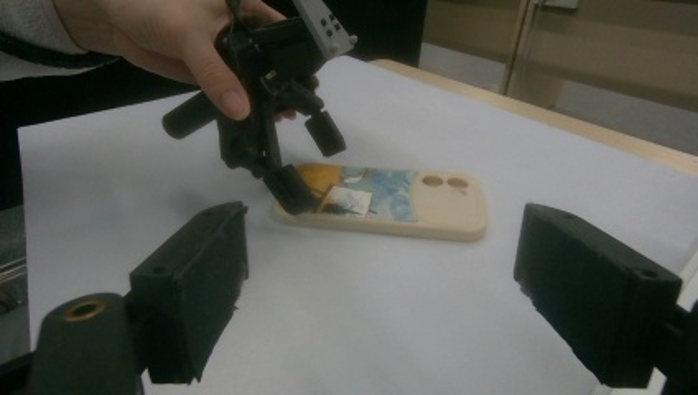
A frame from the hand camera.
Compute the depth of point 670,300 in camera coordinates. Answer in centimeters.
6.3 cm
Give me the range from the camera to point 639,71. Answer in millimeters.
1324 mm
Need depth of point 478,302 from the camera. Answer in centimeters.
22.3 cm
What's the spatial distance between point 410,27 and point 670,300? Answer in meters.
1.547 m
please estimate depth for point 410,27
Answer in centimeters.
142.8 cm
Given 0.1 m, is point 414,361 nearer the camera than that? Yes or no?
No
